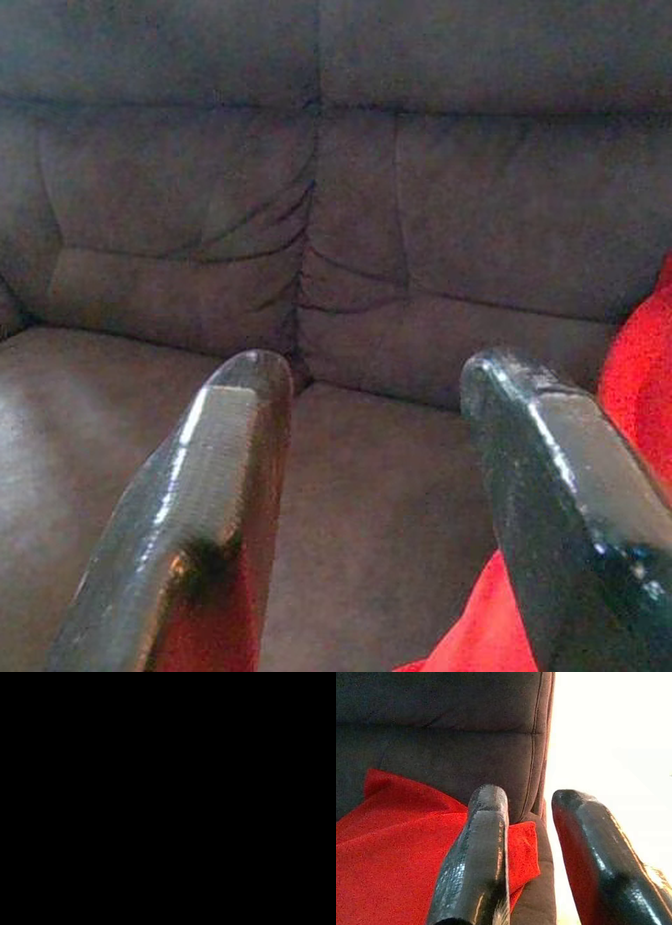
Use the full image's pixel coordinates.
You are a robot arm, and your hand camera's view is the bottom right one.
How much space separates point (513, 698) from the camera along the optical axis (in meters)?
0.421

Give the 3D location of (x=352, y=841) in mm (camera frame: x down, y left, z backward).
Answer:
(56, 200, -340)

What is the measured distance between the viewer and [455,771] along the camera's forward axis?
1.500 ft

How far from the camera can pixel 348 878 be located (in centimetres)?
29.7

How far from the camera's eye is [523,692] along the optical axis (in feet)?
1.377

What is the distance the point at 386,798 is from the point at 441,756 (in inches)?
4.76

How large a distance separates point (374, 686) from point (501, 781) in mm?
270

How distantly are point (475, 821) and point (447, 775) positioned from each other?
0.405m

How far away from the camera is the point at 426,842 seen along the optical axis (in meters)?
0.336

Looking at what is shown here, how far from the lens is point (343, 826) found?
42.1cm

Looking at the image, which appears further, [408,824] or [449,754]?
[449,754]

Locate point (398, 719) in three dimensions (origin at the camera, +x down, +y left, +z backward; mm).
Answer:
(-139, 188, -457)

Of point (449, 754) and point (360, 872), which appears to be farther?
point (449, 754)

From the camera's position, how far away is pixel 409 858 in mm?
317

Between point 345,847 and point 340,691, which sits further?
point 340,691

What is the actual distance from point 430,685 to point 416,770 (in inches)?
5.72

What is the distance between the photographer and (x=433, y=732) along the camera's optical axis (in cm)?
45.8
